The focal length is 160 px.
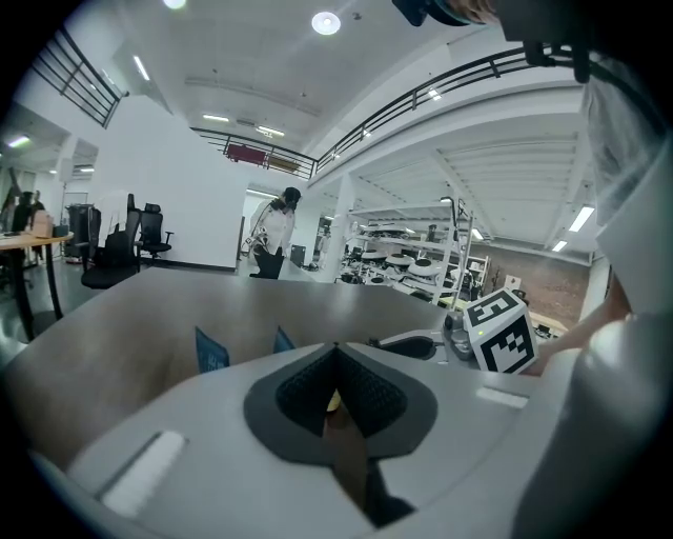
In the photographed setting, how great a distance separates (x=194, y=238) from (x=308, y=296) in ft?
11.10

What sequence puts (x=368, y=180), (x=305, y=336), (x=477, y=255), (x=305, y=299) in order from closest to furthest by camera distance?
(x=305, y=336)
(x=305, y=299)
(x=368, y=180)
(x=477, y=255)

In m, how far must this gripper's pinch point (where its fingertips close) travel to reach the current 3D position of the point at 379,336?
0.28

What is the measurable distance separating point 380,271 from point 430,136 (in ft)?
5.61

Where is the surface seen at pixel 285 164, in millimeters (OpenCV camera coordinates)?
(-1660, -3381, 4606)

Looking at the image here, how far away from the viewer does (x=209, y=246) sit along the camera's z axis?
268.8 centimetres

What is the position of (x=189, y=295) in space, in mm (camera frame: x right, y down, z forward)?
(-364, 71, 312)

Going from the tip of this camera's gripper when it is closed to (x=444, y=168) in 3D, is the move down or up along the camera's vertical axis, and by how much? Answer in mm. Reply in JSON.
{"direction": "up", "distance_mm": 1516}

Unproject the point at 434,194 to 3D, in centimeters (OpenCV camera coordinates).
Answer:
(226.8, -166.9, 312.0)

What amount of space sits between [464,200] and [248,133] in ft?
27.90

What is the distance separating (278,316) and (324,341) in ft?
0.42

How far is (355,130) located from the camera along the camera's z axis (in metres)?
2.93

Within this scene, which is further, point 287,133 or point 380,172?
point 287,133

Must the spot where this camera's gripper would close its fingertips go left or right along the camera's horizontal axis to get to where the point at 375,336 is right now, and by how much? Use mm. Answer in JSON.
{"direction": "right", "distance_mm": 84}

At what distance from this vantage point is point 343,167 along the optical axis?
114.34 inches

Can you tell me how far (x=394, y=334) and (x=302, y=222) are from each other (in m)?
5.99

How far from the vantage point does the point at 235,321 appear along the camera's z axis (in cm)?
27.7

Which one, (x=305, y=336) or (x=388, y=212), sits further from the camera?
(x=388, y=212)

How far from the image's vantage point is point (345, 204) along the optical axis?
9.314ft

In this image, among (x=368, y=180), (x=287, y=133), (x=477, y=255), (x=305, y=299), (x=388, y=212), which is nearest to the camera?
(x=305, y=299)

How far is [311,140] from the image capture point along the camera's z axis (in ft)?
18.84

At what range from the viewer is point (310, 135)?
5.79 metres

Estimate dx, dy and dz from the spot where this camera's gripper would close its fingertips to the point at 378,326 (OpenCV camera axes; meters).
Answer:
(0.102, 0.103, 0.284)

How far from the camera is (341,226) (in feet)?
9.41

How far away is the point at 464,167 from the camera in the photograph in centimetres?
187.3

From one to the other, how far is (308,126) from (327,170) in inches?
166.82

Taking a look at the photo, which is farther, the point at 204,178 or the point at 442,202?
the point at 204,178
